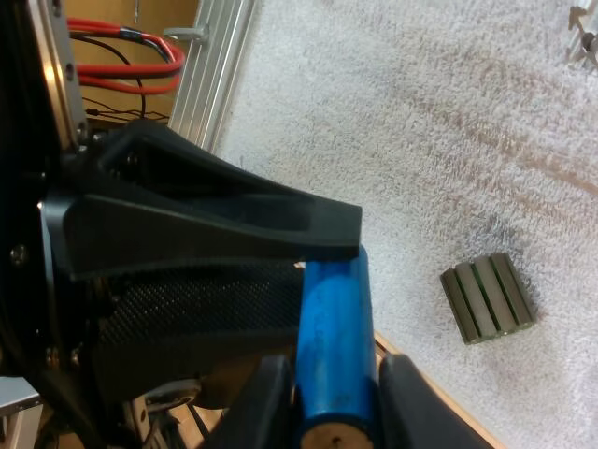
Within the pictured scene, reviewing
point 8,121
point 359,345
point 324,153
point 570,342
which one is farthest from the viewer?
point 324,153

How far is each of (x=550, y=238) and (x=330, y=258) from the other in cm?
20.3

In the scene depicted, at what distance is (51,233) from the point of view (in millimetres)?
138

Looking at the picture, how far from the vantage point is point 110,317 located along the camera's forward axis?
15.8cm

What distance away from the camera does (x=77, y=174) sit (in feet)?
0.47

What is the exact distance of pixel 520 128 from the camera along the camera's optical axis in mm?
323

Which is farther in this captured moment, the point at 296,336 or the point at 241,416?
the point at 296,336

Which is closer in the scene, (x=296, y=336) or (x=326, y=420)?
(x=326, y=420)

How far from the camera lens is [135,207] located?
0.14m

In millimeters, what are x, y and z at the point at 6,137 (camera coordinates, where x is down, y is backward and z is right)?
(-23, -136, -71)

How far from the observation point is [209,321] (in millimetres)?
157

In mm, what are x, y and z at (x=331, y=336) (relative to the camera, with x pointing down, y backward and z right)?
(21, -114, 5)

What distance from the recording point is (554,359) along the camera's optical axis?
307 mm

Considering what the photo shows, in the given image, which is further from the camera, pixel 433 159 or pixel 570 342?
pixel 433 159

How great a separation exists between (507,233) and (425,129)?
89 mm

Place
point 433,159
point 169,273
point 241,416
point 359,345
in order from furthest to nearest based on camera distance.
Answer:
1. point 433,159
2. point 169,273
3. point 359,345
4. point 241,416

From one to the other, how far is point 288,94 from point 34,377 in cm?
36.7

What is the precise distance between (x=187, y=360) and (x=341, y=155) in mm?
297

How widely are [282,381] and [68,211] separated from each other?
0.232 feet

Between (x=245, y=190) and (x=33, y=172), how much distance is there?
2.25 inches

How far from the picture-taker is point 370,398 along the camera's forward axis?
0.328ft

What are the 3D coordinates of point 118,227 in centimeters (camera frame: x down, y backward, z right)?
(-0.2, -14.0, -4.6)

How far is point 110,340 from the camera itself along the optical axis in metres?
0.15
